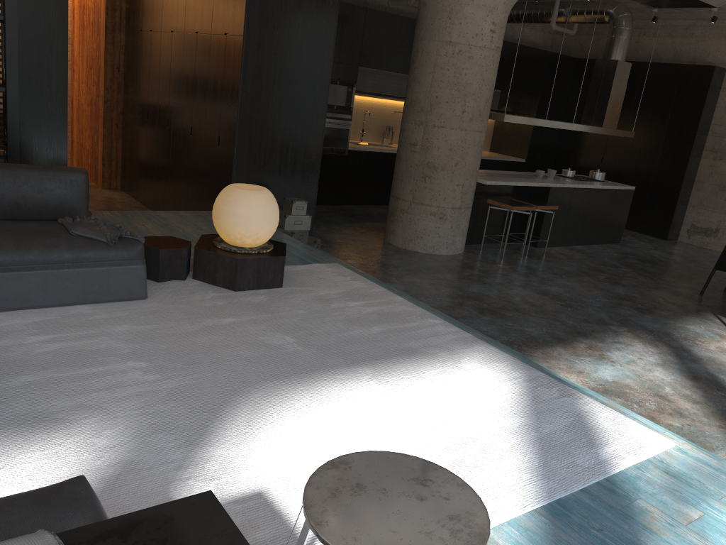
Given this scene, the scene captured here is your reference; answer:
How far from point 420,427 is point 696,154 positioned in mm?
10267

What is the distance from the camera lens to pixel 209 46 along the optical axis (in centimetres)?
636

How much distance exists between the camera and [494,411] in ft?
10.0

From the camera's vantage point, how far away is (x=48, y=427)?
7.96 ft

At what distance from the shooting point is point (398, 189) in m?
7.97

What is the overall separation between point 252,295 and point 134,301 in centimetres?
75

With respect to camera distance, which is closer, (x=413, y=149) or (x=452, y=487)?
(x=452, y=487)

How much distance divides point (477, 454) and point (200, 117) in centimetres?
515

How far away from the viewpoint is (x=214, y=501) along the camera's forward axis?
5.10ft

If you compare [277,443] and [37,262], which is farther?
[37,262]

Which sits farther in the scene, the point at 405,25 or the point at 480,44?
the point at 405,25

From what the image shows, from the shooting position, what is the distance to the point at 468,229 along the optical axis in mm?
8639

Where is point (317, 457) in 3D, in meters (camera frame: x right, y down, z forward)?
(-0.18, 0.73, 2.48)

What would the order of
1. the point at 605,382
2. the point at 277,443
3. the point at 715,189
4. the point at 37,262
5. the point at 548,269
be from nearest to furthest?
the point at 277,443 < the point at 37,262 < the point at 605,382 < the point at 548,269 < the point at 715,189

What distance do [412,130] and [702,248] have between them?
21.2 feet

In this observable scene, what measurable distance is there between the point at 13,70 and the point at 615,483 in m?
4.89

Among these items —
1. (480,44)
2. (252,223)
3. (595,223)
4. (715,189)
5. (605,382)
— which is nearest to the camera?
(252,223)

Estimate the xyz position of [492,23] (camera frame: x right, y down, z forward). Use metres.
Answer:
(1.49, -2.86, 7.25)

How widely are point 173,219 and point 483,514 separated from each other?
4.97 meters

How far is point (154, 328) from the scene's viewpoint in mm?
3449

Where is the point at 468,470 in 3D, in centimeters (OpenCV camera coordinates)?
(42, 80, 253)

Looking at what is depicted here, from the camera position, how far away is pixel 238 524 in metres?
2.05

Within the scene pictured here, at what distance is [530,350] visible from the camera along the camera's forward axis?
5172 millimetres
